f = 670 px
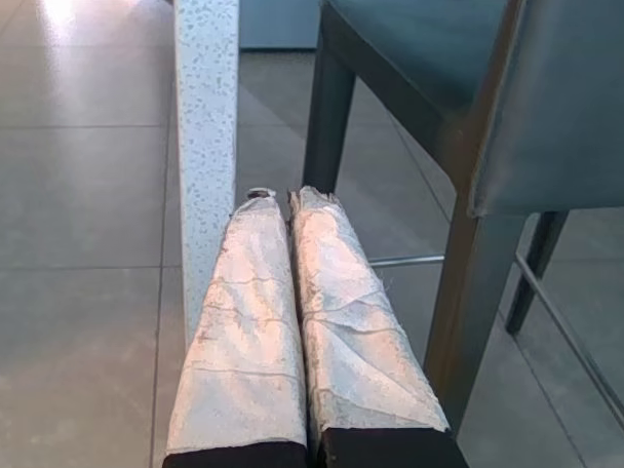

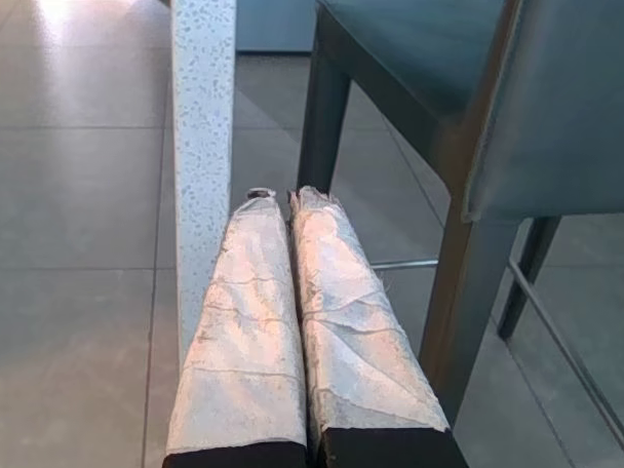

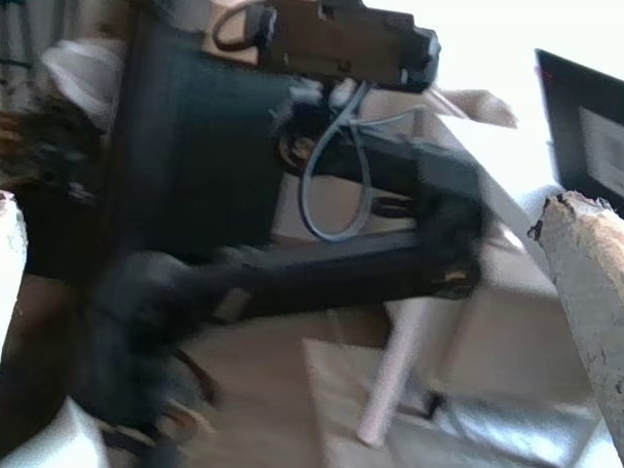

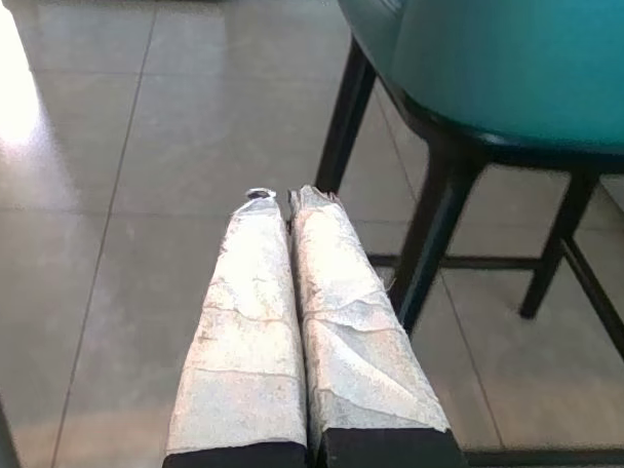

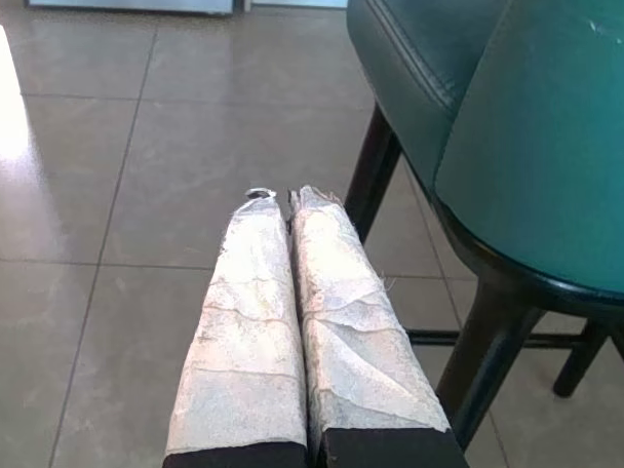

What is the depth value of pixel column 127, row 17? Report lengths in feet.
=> 6
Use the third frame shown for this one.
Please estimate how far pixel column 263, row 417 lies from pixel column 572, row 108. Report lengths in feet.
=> 3
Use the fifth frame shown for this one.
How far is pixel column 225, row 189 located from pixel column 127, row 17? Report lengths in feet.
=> 3
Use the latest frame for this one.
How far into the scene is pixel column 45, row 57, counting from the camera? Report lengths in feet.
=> 6
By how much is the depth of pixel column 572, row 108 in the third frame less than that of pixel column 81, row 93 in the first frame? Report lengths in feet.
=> 3
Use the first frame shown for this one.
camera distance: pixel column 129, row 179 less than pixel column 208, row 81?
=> nope
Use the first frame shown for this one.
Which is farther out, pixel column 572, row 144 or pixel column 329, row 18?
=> pixel column 329, row 18
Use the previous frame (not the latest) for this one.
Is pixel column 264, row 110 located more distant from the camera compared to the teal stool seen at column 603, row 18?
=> yep
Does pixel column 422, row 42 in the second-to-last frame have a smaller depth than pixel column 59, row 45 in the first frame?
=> yep
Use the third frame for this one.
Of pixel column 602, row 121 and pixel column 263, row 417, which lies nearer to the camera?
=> pixel column 602, row 121
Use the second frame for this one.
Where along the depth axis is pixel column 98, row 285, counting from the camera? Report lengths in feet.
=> 4
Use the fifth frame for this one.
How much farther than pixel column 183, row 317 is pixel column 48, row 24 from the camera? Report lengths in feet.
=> 3
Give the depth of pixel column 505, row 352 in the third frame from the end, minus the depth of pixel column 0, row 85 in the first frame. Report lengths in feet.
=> -1
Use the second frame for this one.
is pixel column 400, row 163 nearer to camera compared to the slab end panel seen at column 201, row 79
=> nope
